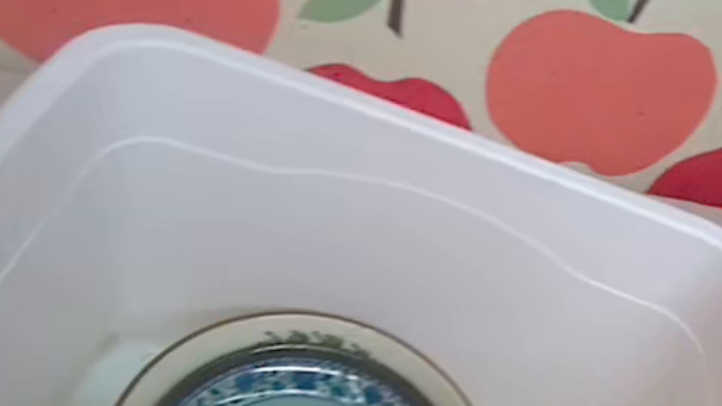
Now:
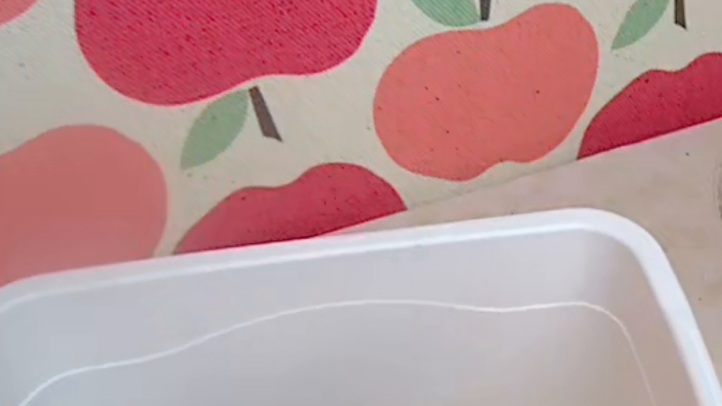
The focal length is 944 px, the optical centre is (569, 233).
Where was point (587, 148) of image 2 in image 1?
[659, 188]
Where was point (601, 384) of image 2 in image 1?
[648, 398]
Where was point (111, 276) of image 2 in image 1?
[256, 65]
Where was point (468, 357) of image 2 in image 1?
[536, 313]
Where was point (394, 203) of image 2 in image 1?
hidden
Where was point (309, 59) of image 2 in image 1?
out of view
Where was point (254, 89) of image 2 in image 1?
out of view
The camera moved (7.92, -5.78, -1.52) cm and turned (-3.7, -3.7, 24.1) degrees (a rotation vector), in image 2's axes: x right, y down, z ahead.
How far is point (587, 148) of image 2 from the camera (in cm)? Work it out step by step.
In image 1: (659, 188)
Lens distortion: small
With the camera's turn undone = (659, 188) rotated by (3.7, 3.7, -24.1) degrees = (681, 82)
Disparity in x = 681 − 587 = 94 px
Pixels from centre = 681 − 569 = 112 px
Depth = (focal length × move right − pixels from centre × move ahead) / disparity = (944 × 7.92 − 112 × (-1.52)) / 94 = (7476.48 − (-170.24)) / 94 = 7646.72 / 94 = 81.3 cm
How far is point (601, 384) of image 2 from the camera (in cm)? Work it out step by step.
In image 1: (648, 398)
Lens distortion: small, but non-square pixels can throw off triangulation
Estimated depth ≈ 51.8 cm
